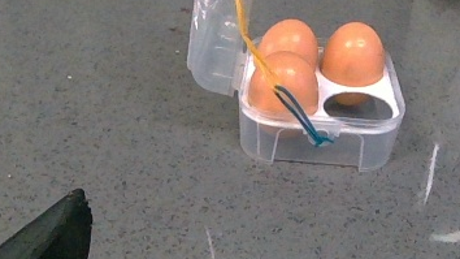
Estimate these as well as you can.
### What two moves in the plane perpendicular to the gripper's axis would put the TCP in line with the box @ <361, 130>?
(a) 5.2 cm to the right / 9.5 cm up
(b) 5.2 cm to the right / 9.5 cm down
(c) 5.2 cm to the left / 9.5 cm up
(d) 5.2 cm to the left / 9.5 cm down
(b) 5.2 cm to the right / 9.5 cm down

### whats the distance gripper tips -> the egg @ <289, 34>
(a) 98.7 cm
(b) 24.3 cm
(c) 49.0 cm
(b) 24.3 cm

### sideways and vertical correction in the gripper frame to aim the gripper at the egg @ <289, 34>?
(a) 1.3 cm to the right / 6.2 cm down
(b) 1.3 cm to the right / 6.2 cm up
(a) 1.3 cm to the right / 6.2 cm down

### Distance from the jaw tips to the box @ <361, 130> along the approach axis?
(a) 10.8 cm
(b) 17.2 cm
(b) 17.2 cm

